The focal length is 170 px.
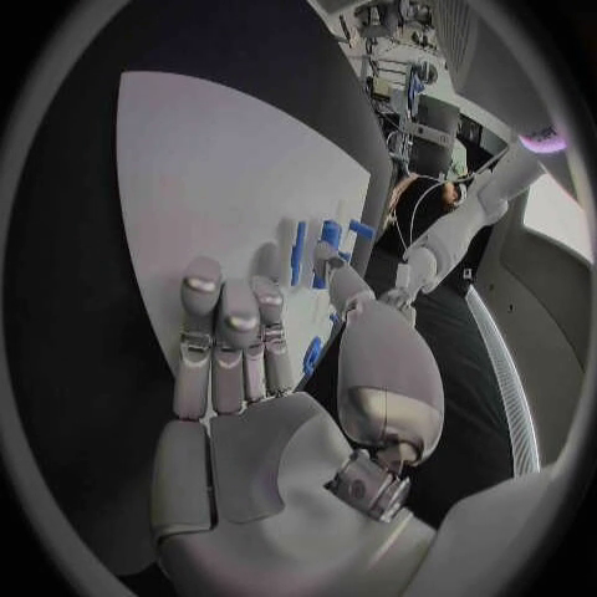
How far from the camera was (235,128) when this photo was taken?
73mm

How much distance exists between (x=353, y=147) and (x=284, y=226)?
0.170 m

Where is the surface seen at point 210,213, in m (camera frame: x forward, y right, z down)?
(0.083, -0.047, -0.037)

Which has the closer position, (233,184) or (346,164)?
(233,184)

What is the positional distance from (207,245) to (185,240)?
0.014m

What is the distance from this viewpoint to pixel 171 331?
0.273ft

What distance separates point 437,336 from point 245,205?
178.9 centimetres

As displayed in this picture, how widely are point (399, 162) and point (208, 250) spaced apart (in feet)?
4.424

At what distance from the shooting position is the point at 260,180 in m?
0.103

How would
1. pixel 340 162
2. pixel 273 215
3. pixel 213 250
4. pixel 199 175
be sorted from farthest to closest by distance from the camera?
1. pixel 340 162
2. pixel 273 215
3. pixel 213 250
4. pixel 199 175

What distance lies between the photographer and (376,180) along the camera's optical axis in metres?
0.370

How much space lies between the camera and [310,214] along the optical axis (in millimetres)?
167

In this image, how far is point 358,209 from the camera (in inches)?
11.89

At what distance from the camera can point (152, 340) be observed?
0.077 m

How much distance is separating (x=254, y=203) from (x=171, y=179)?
0.186ft

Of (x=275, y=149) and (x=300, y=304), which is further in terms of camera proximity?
(x=300, y=304)

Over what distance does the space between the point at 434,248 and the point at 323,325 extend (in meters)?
0.357

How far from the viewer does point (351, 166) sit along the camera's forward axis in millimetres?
210

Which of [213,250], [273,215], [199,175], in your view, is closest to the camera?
[199,175]

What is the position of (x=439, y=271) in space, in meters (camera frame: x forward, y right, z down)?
(0.358, 0.398, -0.055)

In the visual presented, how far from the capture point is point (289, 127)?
0.336ft

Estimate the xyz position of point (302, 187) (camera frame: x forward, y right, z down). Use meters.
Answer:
(0.141, 0.008, -0.080)

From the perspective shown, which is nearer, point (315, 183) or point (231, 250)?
point (231, 250)
